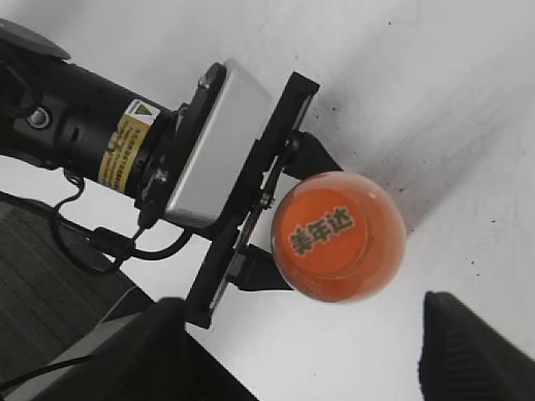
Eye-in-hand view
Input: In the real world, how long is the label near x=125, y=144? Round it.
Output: 5 centimeters
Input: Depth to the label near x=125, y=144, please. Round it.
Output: 27 centimeters
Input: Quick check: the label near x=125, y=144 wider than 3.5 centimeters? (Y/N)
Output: N
